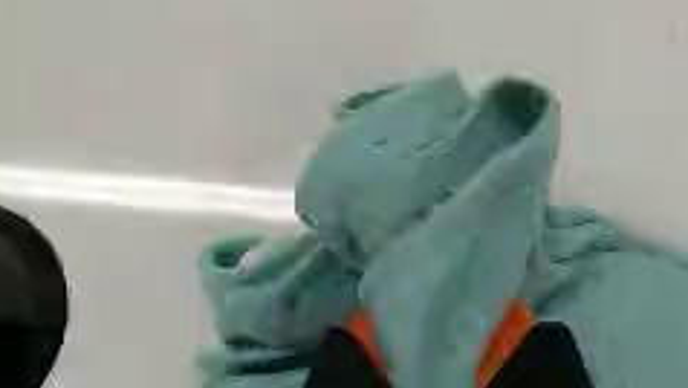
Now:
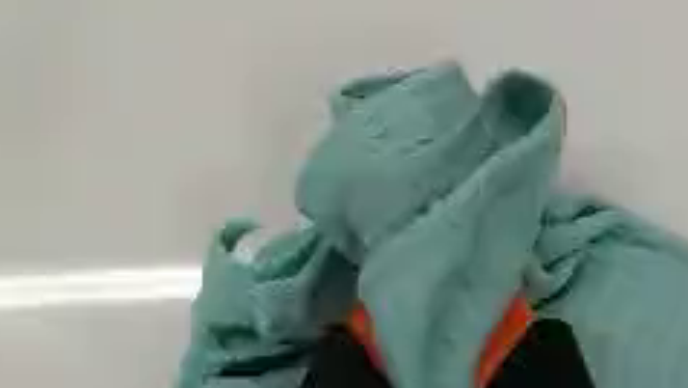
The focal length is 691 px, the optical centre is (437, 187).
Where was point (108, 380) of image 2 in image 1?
out of view
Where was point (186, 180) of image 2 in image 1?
out of view
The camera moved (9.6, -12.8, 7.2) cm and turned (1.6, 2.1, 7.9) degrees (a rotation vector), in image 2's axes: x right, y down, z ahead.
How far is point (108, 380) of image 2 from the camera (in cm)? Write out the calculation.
Same point in image 1: out of view, so can't triangulate
Estimated depth ≈ 21.0 cm
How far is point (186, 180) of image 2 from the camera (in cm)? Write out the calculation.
Same point in image 1: out of view, so can't triangulate
Estimated depth ≈ 22.7 cm
